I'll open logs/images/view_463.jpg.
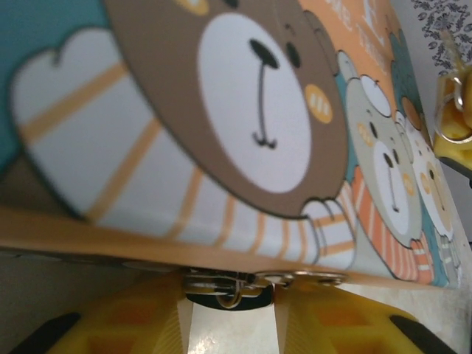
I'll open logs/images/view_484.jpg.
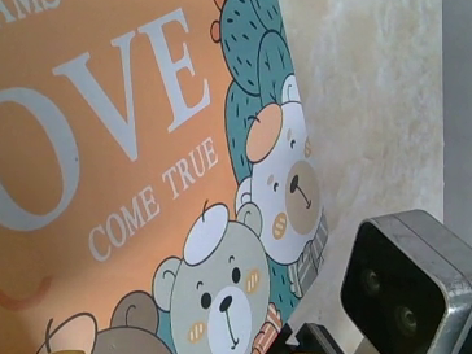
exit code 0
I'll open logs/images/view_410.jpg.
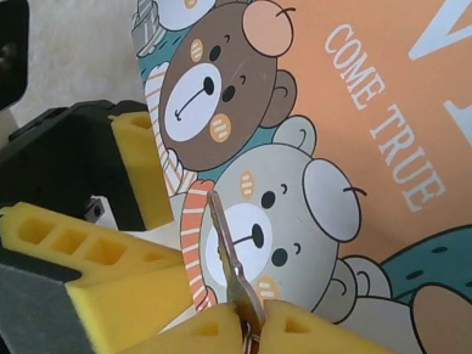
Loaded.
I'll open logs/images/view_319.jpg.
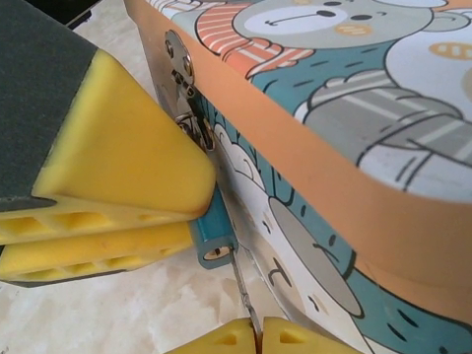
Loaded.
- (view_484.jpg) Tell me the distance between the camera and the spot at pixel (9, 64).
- 0.083 meters
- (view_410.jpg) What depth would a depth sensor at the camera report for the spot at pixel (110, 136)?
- 0.209 meters
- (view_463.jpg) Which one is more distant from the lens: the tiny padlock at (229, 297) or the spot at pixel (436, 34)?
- The spot at pixel (436, 34)
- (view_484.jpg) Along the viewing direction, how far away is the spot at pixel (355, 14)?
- 0.384 meters
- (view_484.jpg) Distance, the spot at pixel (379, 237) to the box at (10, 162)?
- 0.122 meters
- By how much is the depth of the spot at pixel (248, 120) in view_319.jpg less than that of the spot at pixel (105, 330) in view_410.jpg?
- 0.063 meters
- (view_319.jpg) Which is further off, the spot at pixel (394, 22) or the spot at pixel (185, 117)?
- The spot at pixel (185, 117)
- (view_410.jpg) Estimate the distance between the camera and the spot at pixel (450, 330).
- 0.079 meters
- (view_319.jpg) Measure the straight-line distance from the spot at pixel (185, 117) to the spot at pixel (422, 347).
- 0.090 meters
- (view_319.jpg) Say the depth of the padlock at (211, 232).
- 0.095 meters
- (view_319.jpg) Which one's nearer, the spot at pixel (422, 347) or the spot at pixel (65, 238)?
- The spot at pixel (422, 347)
